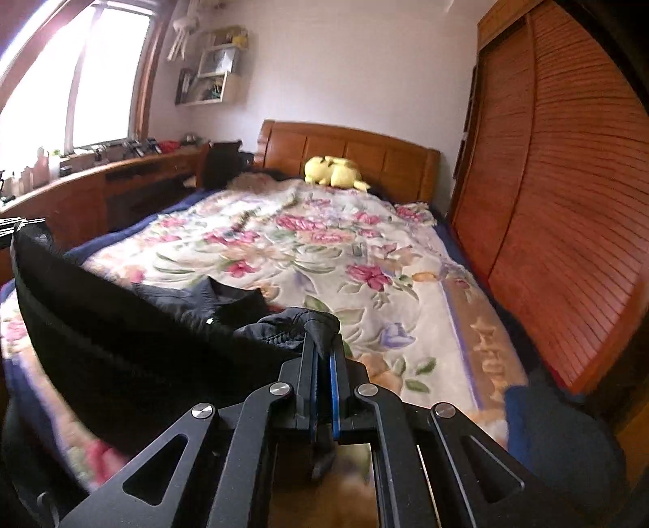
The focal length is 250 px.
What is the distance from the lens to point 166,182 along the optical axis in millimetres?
1516

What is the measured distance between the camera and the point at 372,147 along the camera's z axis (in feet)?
5.699

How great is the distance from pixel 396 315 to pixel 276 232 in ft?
1.771

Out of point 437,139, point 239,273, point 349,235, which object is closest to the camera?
point 239,273

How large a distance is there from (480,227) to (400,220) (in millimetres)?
424

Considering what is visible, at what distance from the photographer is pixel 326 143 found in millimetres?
1763

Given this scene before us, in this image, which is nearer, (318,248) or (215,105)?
(318,248)

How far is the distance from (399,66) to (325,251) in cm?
181.9

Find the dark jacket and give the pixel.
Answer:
[133,336]

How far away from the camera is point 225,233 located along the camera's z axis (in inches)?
32.93

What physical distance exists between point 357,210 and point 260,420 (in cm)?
131.6

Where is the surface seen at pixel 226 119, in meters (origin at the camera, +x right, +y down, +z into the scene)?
(-0.856, -1.381, 1.841)

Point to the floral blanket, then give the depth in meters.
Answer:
(325, 251), 0.806 meters

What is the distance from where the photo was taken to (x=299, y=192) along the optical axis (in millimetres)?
1461

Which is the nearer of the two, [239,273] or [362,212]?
[239,273]

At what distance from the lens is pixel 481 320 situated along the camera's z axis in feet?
1.754

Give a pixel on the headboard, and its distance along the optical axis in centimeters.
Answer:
(365,153), 175.7 centimeters

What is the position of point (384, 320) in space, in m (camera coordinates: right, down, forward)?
(0.138, 0.103, 0.557)

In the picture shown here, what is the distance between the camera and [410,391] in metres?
0.391

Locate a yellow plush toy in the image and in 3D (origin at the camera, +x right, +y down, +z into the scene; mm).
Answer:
[333, 173], at (68, -669, 1593)

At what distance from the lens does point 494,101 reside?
0.944 metres
